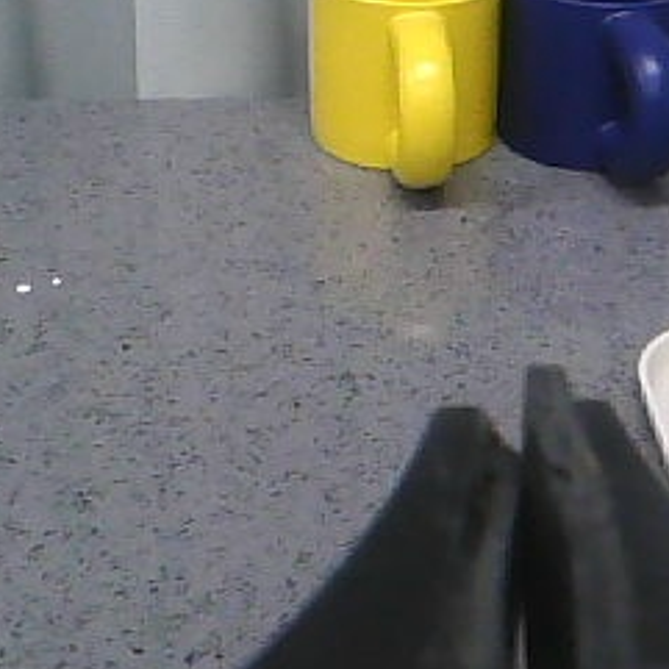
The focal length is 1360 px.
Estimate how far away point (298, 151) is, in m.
0.627
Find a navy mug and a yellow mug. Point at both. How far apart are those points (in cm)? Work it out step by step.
Navy mug: pixel (598, 18), depth ~ 58.0 cm
Yellow mug: pixel (406, 12), depth ~ 57.5 cm
Offset across the image ~ 8.1 cm
Depth offset = 58.0 - 57.5 = 0.5 cm
Straight-line distance = sqrt(offset across the image**2 + depth offset**2) = sqrt(8.1**2 + 0.5**2) = 8.1 cm
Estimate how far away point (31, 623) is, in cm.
35.9
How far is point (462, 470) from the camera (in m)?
0.105
